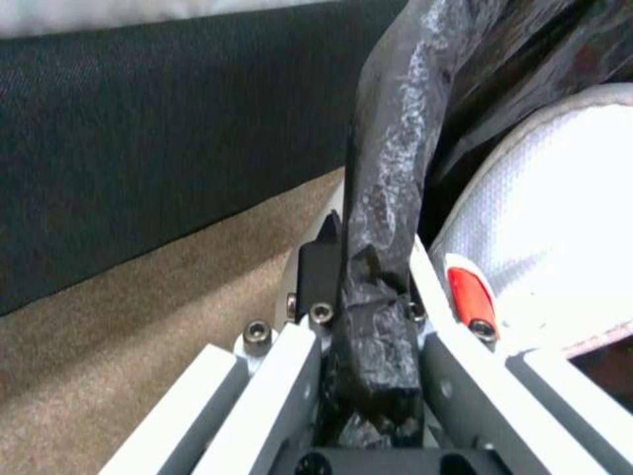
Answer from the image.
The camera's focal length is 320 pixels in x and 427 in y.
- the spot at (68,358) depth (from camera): 36.4 cm
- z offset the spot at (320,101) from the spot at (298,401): 16.9 cm
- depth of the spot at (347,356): 7.8 cm
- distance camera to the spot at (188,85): 16.9 cm
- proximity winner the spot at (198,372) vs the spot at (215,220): the spot at (198,372)
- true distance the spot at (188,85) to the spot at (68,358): 33.3 cm
